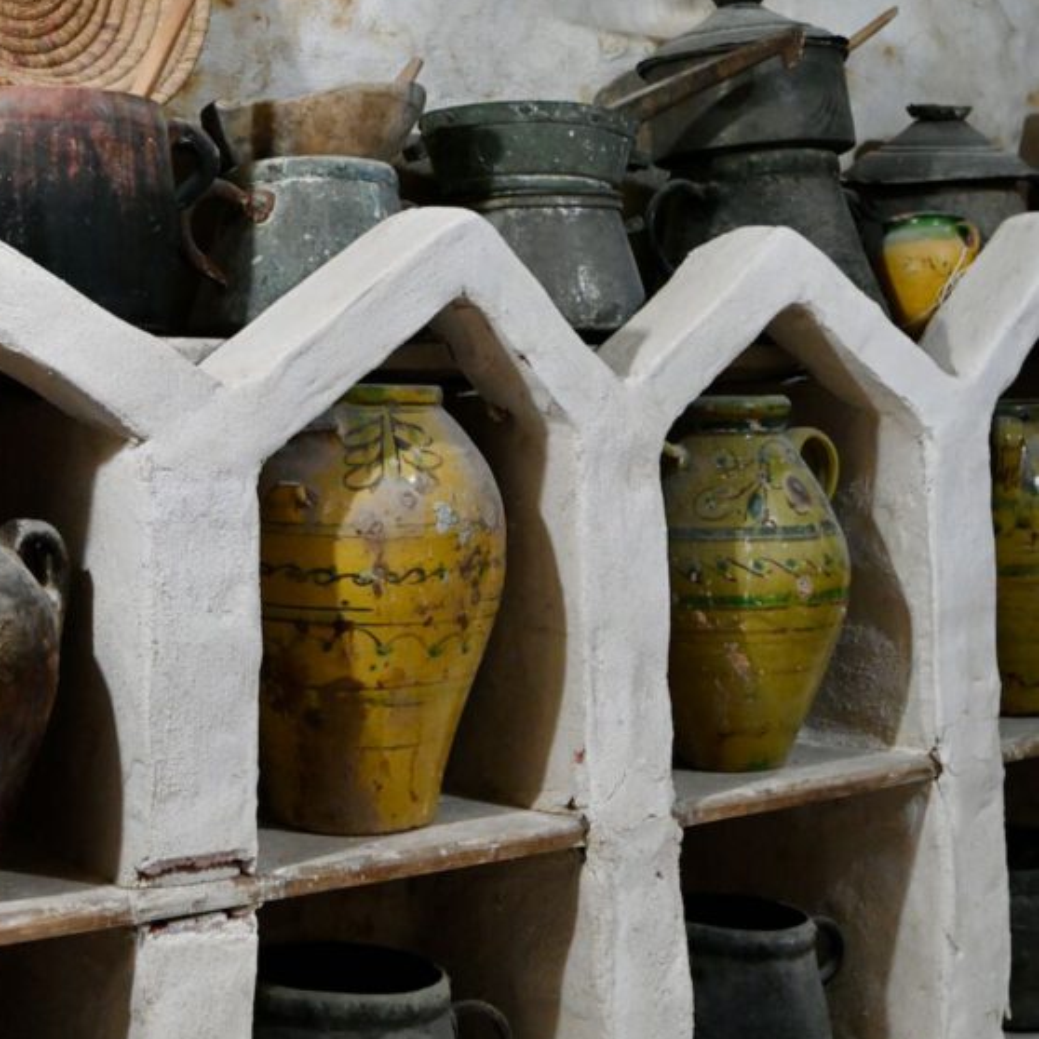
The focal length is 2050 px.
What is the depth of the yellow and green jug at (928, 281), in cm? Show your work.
Endpoints: (916, 214), (916, 337)
Actual size ≈ 15.4 cm
Size in pixels = 337 − 214 = 123 px
Depth = focal length × actual size ÷ size in pixels = 2050 × 15.4 ÷ 123 = 256.7 cm
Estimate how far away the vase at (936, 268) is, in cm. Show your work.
Endpoints: (916, 215), (916, 337)
Actual size ≈ 15.3 cm
Size in pixels = 337 − 215 = 122 px
Depth = focal length × actual size ÷ size in pixels = 2050 × 15.3 ÷ 122 = 257.1 cm
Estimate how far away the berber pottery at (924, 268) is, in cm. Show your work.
Endpoints: (918, 214), (918, 337)
Actual size ≈ 15.3 cm
Size in pixels = 337 − 214 = 123 px
Depth = focal length × actual size ÷ size in pixels = 2050 × 15.3 ÷ 123 = 255.0 cm
